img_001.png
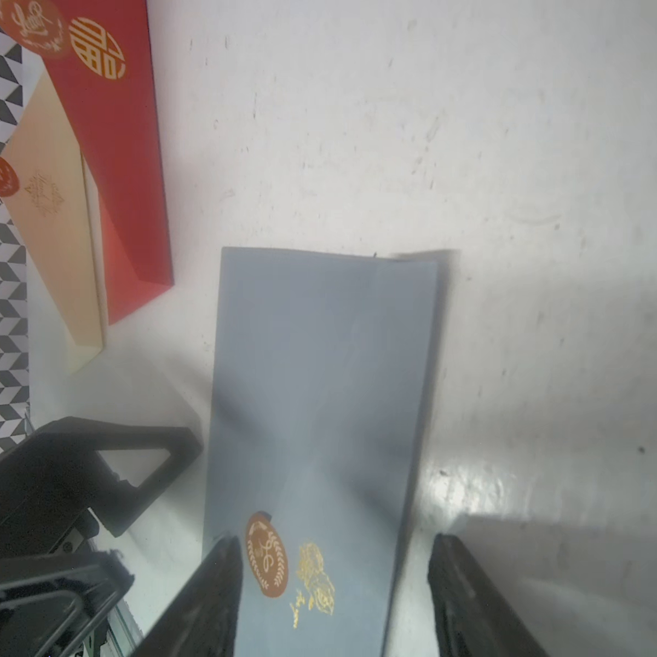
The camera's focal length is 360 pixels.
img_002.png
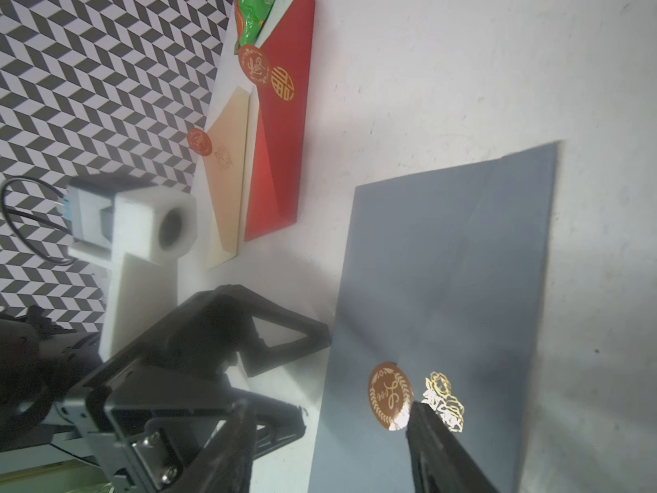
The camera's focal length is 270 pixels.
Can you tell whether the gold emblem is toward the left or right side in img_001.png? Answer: Left
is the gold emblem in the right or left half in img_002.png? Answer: Right
